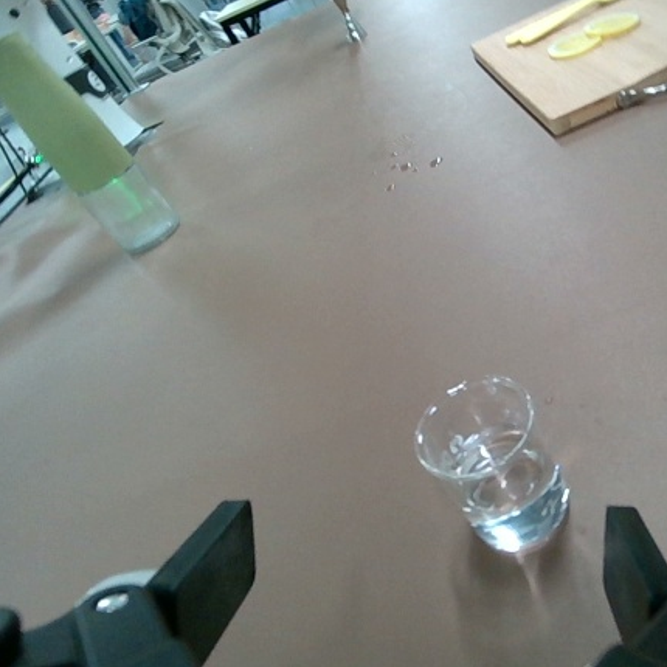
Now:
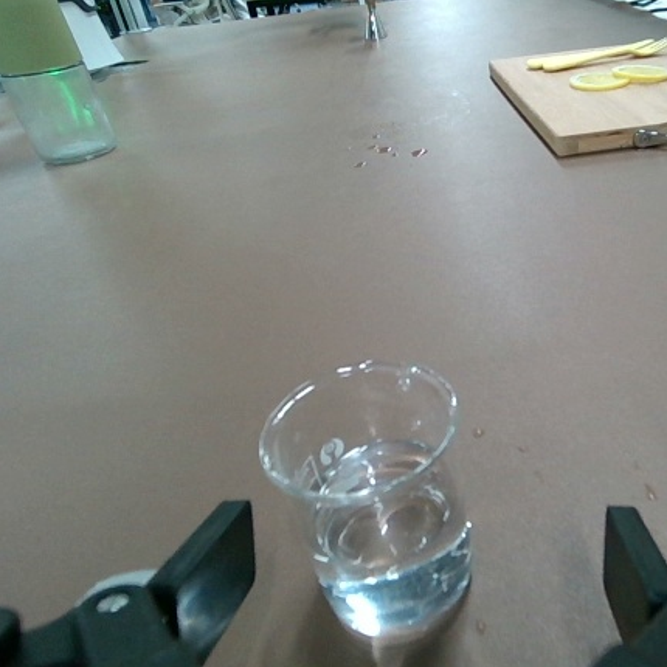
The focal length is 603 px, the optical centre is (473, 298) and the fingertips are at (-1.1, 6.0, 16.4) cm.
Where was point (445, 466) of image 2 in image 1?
[533, 435]
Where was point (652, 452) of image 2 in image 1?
out of view
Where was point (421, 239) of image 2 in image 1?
[462, 249]
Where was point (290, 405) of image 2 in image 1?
[423, 422]
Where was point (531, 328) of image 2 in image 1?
[567, 307]
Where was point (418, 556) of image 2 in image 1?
[530, 496]
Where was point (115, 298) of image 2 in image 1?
[242, 362]
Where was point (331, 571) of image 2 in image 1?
[479, 516]
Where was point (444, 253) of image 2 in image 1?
[484, 258]
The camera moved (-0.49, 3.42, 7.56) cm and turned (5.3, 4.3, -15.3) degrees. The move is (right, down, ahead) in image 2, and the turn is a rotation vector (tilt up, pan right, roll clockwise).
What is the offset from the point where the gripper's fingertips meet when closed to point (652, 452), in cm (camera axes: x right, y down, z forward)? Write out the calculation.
Match in image 1: out of view, so can't triangulate
Estimated depth ≈ 20.2 cm
Right of the camera = (x − centre x) × depth / focal length = (652 − 473) × 20.2 / 603 = 6.0 cm
Down from the camera = (y − centre y) × depth / focal length = (452 − 298) × 20.2 / 603 = 5.2 cm
Offset = (right, down, depth) − fingertips = (6.0, 5.2, 20.2) − (-1.1, 6.0, 16.4) = (7.1, -0.8, 3.8) cm
Would the fingertips close on that exact spot? no
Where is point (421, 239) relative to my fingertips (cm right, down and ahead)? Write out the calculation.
Match in image 1: (462, 249)
Lens distortion: small
With the camera's turn undone = (462, 249) rotated by (-5.3, -4.3, 15.3) degrees = (423, 297)
Disparity in y = 297 − 239 = 58 px
Pixels from centre = 297 − 298 = -1 px
Depth = (focal length × move down − pixels from centre × move ahead) / disparity = (603 × 3.42 − (-1) × 7.56) / 58 = (2062.26 − (-7.56)) / 58 = 2069.82 / 58 = 35.7 cm
Right of the camera = (x − centre x) × depth / focal length = (421 − 473) × 35.7 / 603 = -3.1 cm
Down from the camera = (y − centre y) × depth / focal length = (239 − 298) × 35.7 / 603 = -3.5 cm
Offset = (right, down, depth) − fingertips = (-3.1, -3.5, 35.7) − (-1.1, 6.0, 16.4) = (-2.0, -9.5, 19.3) cm
Would the fingertips close on that exact spot? no
